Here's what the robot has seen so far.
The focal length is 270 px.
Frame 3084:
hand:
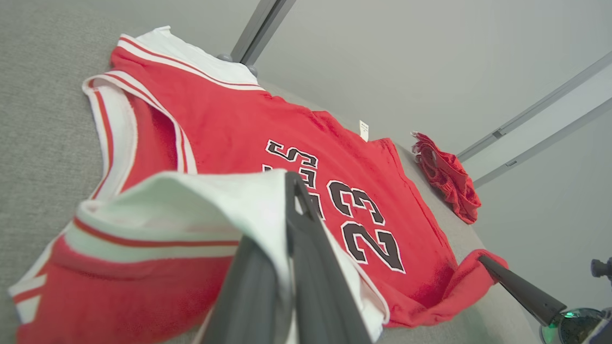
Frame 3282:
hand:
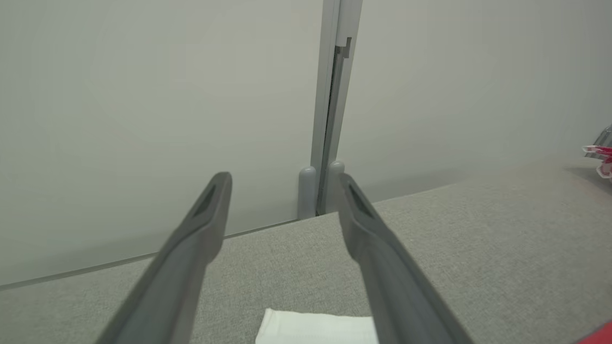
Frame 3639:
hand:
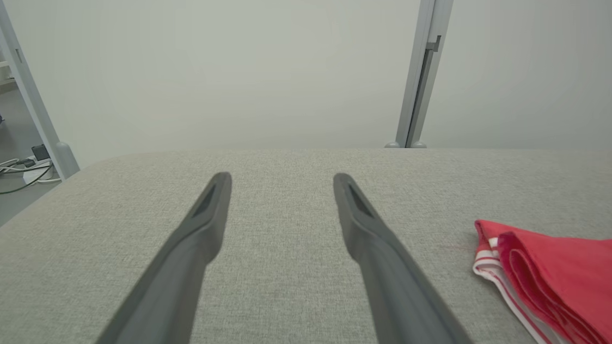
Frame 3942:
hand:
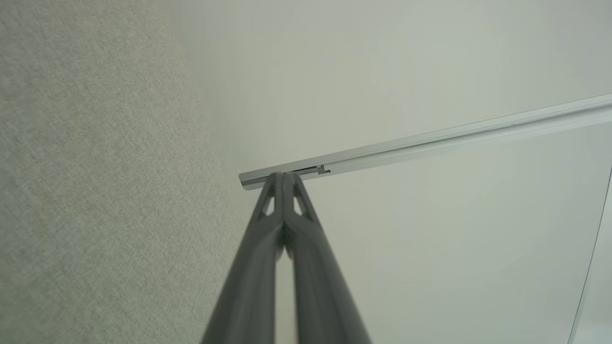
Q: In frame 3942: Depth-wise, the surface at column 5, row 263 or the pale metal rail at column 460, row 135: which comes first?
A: surface at column 5, row 263
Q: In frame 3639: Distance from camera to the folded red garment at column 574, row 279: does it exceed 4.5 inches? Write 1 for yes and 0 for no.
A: 1
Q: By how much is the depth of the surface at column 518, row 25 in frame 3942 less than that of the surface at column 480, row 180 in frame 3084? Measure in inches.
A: 26.1
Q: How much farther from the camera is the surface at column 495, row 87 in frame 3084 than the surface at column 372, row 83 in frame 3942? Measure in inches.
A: 11.4
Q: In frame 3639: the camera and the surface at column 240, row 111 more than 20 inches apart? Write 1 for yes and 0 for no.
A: 1
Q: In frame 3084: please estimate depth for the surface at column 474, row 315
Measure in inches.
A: 13.9
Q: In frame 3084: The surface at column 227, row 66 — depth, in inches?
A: 13.2
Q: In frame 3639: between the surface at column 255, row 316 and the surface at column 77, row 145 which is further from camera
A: surface at column 77, row 145
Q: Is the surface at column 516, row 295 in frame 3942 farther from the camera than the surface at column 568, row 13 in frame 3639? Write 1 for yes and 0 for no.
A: 1
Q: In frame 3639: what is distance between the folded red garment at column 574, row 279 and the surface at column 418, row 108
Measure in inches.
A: 23.3
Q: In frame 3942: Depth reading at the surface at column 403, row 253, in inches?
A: 36.4
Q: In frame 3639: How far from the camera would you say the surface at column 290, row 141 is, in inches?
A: 29.5
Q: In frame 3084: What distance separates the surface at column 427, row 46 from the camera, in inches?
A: 29.4
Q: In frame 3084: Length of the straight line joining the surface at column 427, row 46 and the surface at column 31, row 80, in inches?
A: 33.1
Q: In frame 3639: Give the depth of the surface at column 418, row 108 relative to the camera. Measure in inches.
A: 27.8
